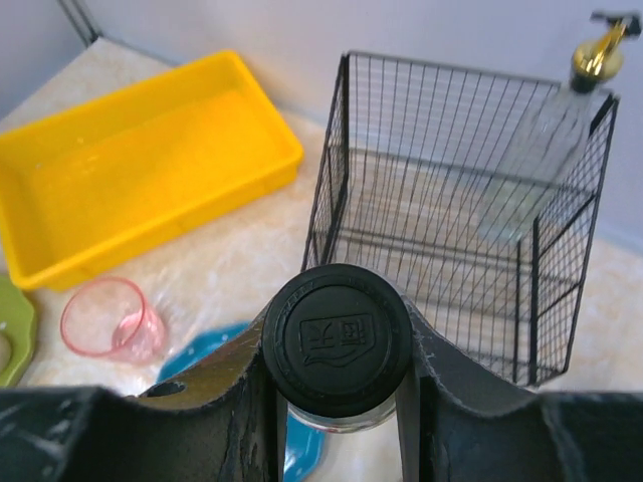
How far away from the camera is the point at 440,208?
1.951 feet

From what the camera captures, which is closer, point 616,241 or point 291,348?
point 291,348

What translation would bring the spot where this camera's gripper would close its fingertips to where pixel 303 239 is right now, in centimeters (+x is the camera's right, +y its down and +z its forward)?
(-3.0, -2.3, 43.8)

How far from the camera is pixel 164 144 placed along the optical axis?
0.675 meters

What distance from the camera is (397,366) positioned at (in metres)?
0.090

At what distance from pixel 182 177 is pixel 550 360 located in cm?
54.5

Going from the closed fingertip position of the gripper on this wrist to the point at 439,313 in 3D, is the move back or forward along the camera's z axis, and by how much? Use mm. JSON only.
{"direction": "forward", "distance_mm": 376}

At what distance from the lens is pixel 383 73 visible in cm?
54.2

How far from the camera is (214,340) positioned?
513 millimetres

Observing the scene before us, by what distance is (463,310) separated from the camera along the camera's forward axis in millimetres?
524

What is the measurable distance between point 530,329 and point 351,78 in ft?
1.325

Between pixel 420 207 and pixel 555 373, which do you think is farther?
pixel 420 207

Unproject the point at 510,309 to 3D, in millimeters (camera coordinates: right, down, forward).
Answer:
(236, 86, 521)

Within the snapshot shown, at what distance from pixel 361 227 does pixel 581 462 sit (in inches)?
22.03

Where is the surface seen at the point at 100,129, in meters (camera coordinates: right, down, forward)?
(-0.324, -0.166, 0.668)

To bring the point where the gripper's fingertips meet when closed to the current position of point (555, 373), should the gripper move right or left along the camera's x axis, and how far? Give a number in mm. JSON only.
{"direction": "right", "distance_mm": 212}

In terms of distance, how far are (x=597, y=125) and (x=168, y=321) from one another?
1.712 ft

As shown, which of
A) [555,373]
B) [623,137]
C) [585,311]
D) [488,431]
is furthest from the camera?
[585,311]

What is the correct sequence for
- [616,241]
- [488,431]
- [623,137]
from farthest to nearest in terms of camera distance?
[616,241] → [623,137] → [488,431]

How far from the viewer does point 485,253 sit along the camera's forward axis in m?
0.556

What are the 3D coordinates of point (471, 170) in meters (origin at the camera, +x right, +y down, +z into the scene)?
(0.145, -0.068, 0.409)

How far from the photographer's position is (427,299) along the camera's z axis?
0.533 meters

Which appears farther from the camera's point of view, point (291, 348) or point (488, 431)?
point (291, 348)

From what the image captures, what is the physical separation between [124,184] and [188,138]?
11.5cm

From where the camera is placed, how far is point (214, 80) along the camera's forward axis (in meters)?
0.695

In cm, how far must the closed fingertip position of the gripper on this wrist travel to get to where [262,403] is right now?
6.5

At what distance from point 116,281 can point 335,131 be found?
286mm
